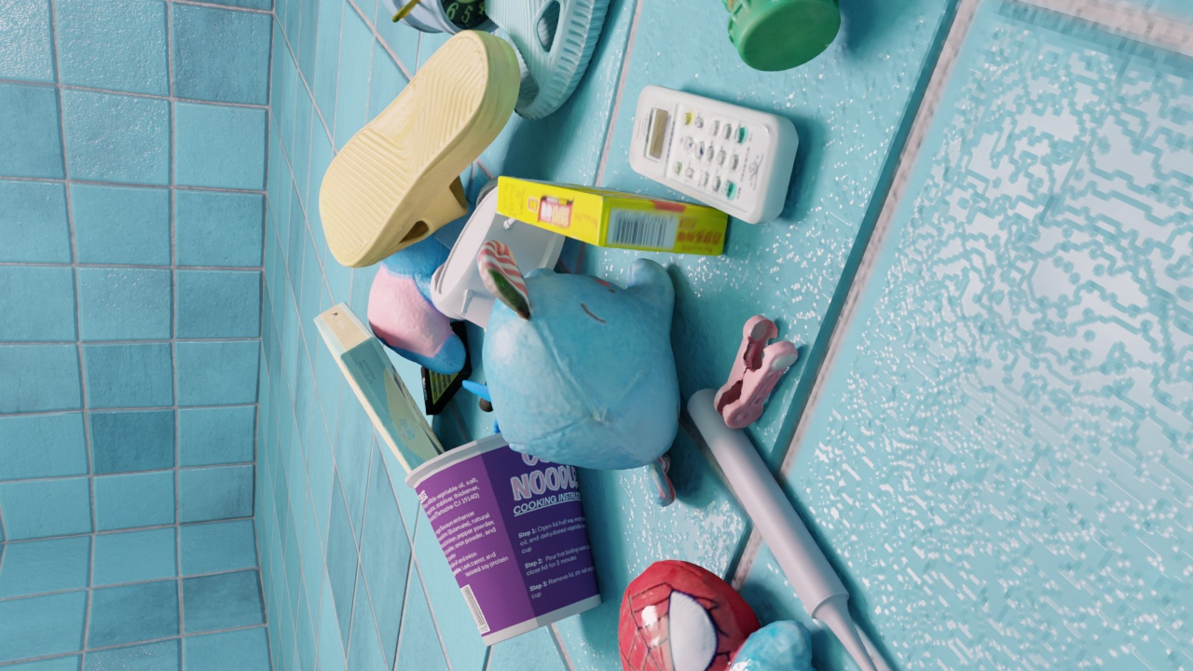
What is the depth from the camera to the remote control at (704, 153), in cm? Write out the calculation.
Edge pixels: (632, 134), (792, 173)
Real size parallel to the image plane ≈ 8.5 cm
Size in pixels = √((792 − 632)² + (173 − 134)²) = 165 px
Focal length ≈ 860 px
Distance from the camera = focal length × real size / size in pixels = 860 × 8.5 / 165 = 44.3 cm
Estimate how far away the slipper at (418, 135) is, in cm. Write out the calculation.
Edge pixels: (518, 62), (332, 255)
Real size parallel to the image plane ≈ 21.2 cm
Size in pixels = √((518 − 332)² + (255 − 62)²) = 268 px
Distance from the camera = focal length × real size / size in pixels = 860 × 21.2 / 268 = 68.0 cm
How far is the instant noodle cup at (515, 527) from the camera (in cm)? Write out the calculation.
Edge pixels: (478, 440), (546, 625)
Real size parallel to the image plane ≈ 13.8 cm
Size in pixels = √((546 − 478)² + (625 − 440)²) = 197 px
Distance from the camera = focal length × real size / size in pixels = 860 × 13.8 / 197 = 60.2 cm
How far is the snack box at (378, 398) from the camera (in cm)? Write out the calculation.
Edge pixels: (331, 307), (424, 462)
Real size parallel to the image plane ≈ 18.1 cm
Size in pixels = √((424 − 331)² + (462 − 307)²) = 181 px
Distance from the camera = focal length × real size / size in pixels = 860 × 18.1 / 181 = 86.0 cm
